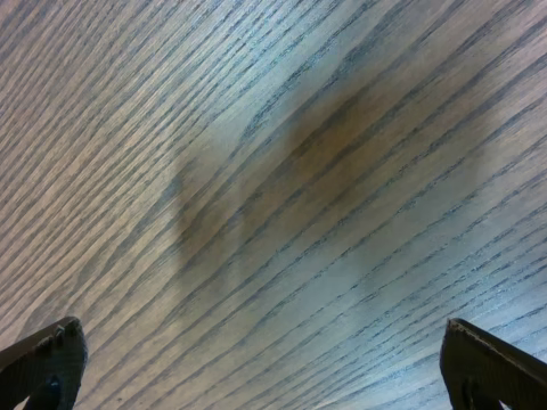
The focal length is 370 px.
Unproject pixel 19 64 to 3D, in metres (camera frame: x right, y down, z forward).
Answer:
(-0.104, -0.057, 0.146)

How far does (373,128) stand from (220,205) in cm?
6.6

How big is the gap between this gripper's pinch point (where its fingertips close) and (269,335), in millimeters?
72

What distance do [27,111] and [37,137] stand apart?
0.01m

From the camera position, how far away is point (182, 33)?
0.435 feet

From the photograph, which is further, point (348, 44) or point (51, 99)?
point (51, 99)

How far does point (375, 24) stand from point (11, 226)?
179mm

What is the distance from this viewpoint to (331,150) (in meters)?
0.14

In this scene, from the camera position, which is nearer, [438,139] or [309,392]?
[438,139]

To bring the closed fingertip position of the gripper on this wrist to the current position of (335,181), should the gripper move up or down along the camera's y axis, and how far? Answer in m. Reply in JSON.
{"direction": "up", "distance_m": 0.043}

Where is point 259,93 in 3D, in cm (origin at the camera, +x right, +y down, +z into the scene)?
(-0.5, -4.1, 13.5)

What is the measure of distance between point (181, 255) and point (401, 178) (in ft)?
0.31

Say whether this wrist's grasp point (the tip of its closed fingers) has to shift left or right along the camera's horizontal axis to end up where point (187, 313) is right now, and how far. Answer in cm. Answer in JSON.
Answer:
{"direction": "left", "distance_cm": 3.6}

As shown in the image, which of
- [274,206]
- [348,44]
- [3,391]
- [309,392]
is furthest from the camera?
[309,392]

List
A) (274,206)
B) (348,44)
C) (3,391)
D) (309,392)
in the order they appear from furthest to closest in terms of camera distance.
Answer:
(309,392) → (274,206) → (348,44) → (3,391)

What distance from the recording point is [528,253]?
0.14m

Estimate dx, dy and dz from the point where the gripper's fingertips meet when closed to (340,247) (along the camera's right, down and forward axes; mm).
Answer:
(30, -18, 52)

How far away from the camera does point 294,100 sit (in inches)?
5.25

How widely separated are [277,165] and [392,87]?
0.160ft

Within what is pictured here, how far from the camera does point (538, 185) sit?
0.13 metres

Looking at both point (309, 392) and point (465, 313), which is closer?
point (465, 313)

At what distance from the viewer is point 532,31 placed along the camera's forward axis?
11.6cm

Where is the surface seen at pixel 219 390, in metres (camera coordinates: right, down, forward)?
(-0.026, 0.089, 0.177)

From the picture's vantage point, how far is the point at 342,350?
160 millimetres

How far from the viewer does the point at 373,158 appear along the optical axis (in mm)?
135

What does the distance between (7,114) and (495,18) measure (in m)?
0.19

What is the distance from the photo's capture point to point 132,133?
0.15 m
